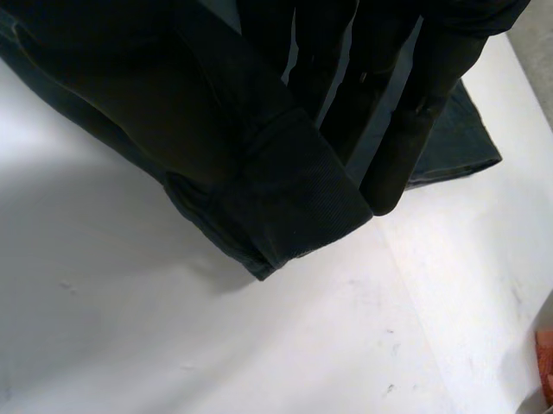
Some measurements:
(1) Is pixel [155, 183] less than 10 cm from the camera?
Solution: no
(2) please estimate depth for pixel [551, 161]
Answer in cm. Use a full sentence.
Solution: From the lens, pixel [551, 161] is about 53.4 cm away.
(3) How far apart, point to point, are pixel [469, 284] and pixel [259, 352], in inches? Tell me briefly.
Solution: Straight-line distance, pixel [469, 284] to pixel [259, 352]: 8.6 in.
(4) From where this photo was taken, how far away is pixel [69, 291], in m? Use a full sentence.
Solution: Looking through the camera, pixel [69, 291] is about 0.139 m away.
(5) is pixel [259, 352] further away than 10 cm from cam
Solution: yes
